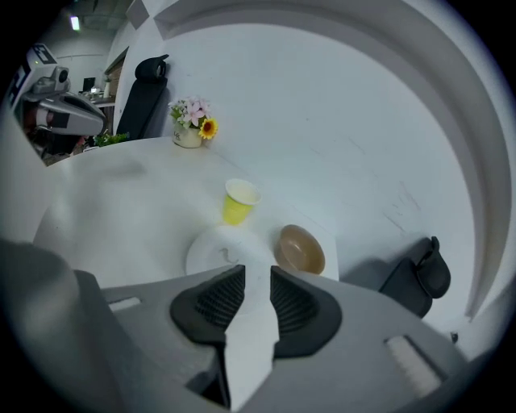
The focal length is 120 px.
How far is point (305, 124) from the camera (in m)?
0.32
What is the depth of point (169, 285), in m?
0.06
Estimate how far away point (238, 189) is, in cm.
24.6
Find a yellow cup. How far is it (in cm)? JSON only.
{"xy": [243, 195], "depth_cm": 25.2}
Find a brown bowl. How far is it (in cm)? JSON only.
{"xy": [298, 252], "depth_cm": 27.2}
